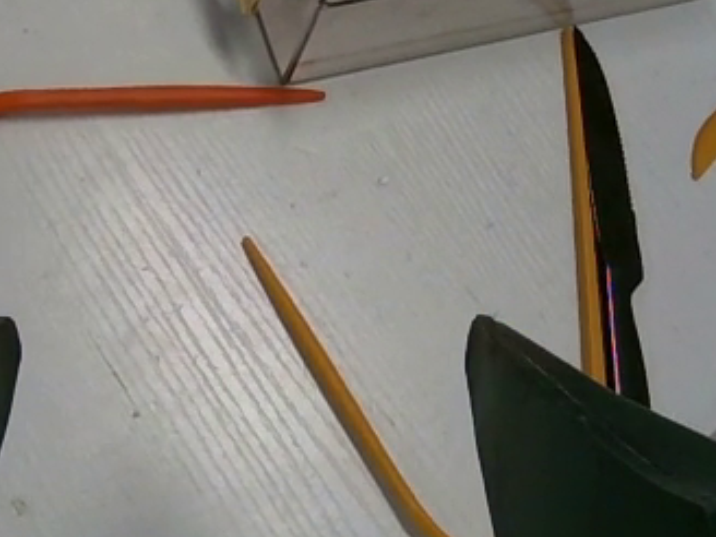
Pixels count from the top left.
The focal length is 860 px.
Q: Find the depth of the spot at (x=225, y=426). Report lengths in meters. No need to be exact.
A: about 0.30 m
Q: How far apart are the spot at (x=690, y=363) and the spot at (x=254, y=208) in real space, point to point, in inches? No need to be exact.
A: about 7 in
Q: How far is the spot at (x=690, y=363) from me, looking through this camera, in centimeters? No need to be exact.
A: about 36 cm
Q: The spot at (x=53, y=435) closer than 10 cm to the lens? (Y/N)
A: N
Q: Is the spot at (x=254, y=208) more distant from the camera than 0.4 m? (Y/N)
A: N
